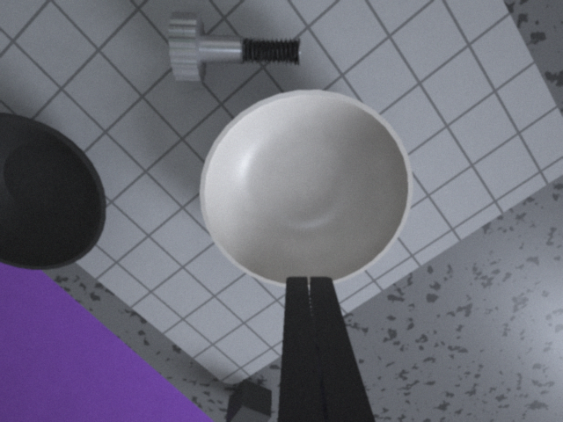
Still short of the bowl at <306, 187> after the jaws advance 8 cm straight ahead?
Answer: yes
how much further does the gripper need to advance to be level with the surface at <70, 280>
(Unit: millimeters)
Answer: Approximately 152 mm.
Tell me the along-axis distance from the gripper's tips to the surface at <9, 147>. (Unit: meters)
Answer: Close to 0.151 m.
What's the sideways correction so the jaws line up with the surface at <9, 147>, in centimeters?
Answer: Something like 19.3 cm left.
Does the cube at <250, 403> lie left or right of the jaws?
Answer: Should be left.
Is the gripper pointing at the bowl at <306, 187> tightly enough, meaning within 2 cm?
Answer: no
